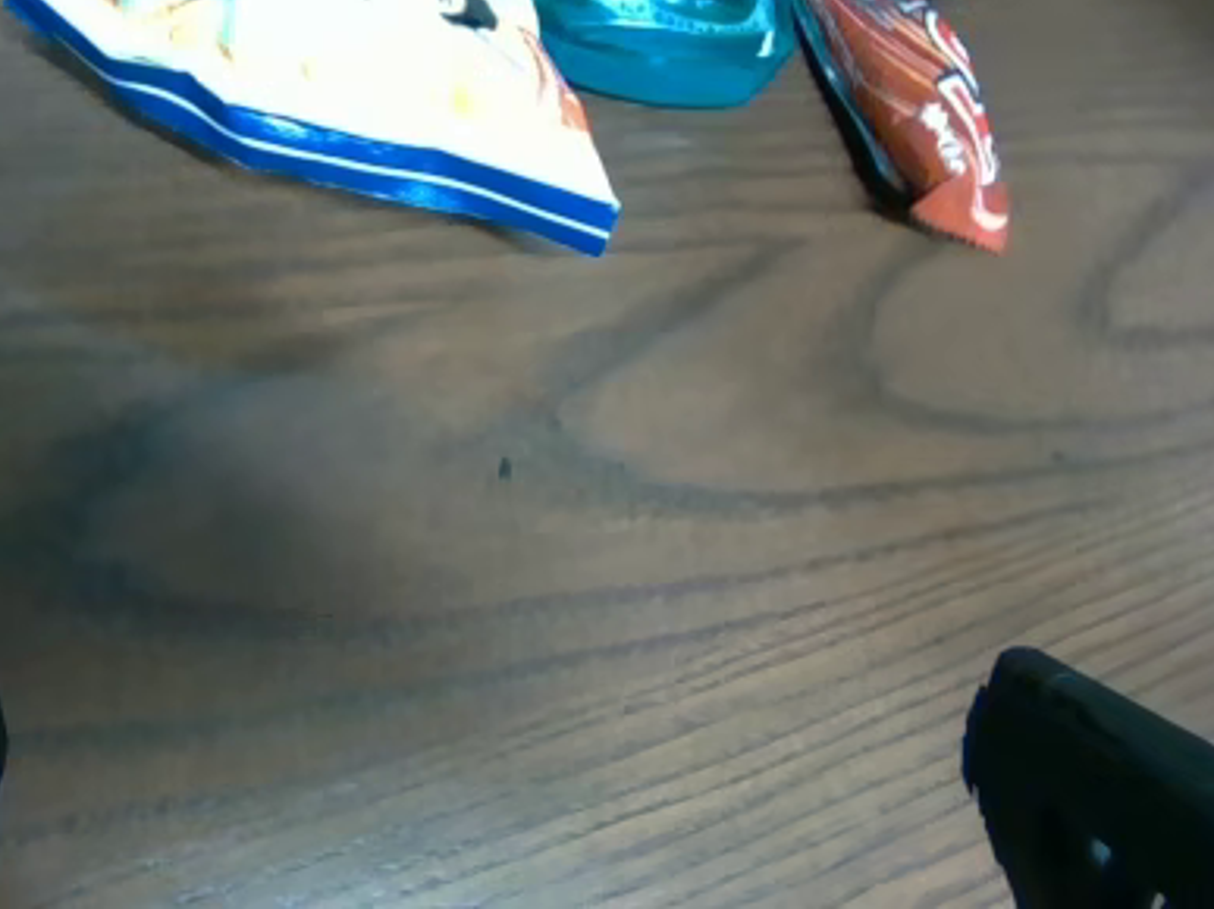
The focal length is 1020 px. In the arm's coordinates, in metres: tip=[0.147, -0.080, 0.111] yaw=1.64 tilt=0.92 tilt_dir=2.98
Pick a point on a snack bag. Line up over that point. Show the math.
Snack bag: at (330, 48)
Going straight down, the gripper lands at: (300, 765)
Gap right in the image ≈ -0.011 m, ignoring height (the point only appears right of the landing spot because of the viewpoint)
Gap up in the image ≈ 0.140 m
Image right, in the arm's axes = (cos(yaw), sin(yaw)) = (cos(1.64), sin(1.64)) = (-0.069, 0.998)
Image up, in the arm's axes = (-sin(yaw), cos(yaw)) = (-0.998, -0.069)
Move = gap right × image right + gap up × image up = -0.011 × (-0.069, 0.998) + 0.140 × (-0.998, -0.069) = (-0.139, -0.021) m
Target = tip + move = (0.147, -0.080) + (-0.139, -0.021) = (0.008, -0.101) m
Length of the move = √((-0.139)² + (-0.021)²) = 0.141 m
Lined up to begin with (within 0.02 m)? 0.141 ≥ 0.02, so no
